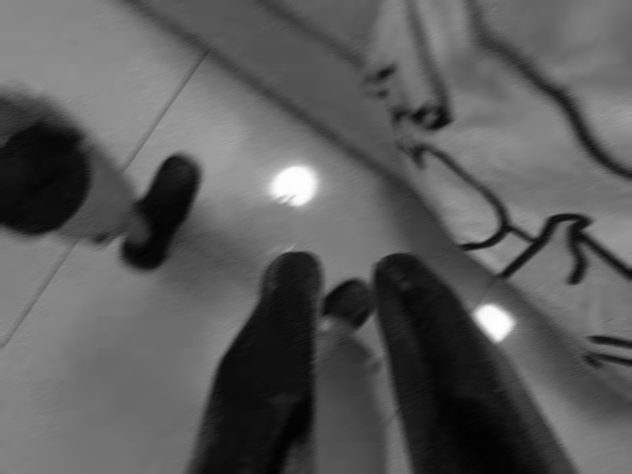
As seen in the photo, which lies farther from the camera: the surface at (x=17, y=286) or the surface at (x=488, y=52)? The surface at (x=17, y=286).
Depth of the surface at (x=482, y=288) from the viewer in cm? 60.2 cm.
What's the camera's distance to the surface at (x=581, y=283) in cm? 26.0 cm.
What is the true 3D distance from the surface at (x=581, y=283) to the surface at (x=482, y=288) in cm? 35.4 cm.
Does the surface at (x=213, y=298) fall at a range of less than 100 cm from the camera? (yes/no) Yes.
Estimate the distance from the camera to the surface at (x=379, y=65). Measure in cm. 27.5 cm.
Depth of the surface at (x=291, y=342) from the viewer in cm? 6.5 cm.
